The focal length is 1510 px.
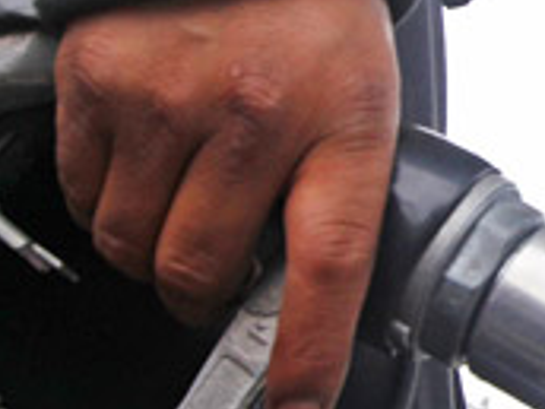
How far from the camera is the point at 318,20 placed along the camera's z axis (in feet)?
2.19

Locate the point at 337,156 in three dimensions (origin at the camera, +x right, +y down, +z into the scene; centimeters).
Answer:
(3, -2, 67)

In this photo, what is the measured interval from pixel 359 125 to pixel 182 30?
9 centimetres

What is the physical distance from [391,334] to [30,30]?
0.22 metres

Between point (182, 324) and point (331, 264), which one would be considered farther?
point (182, 324)

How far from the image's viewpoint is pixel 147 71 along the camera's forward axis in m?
0.66

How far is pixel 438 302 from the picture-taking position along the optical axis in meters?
0.71

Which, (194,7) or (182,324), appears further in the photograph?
(182,324)

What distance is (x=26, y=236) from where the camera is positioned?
2.41 feet

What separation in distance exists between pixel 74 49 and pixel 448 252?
0.63ft

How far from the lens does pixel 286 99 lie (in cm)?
66

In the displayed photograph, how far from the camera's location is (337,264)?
0.66 m

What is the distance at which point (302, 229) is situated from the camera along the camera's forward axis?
26.1 inches

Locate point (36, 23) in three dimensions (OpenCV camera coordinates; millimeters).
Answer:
(-110, -84, 731)

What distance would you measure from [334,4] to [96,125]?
0.39ft

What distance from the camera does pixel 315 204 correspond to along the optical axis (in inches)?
26.2

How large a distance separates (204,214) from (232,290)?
0.05 metres

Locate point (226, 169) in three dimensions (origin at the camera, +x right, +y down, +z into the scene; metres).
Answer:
(-0.02, -0.01, 0.66)

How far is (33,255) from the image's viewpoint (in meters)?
0.72

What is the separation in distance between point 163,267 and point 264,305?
0.05 metres
